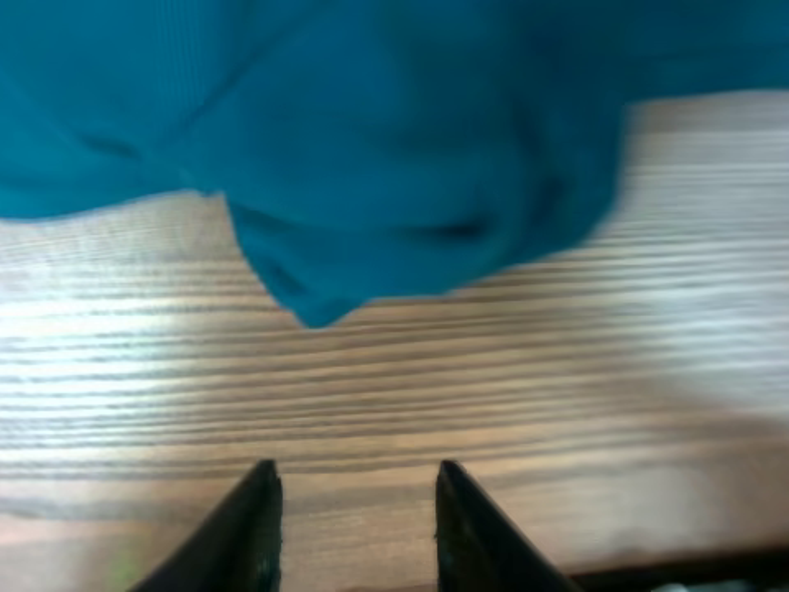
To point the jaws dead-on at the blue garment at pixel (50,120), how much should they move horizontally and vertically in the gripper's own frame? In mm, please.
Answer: To center the blue garment at pixel (50,120) on the tool axis, the gripper moves 97 millimetres to the left and 49 millimetres up.
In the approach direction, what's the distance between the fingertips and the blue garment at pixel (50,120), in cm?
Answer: 10 centimetres forward.
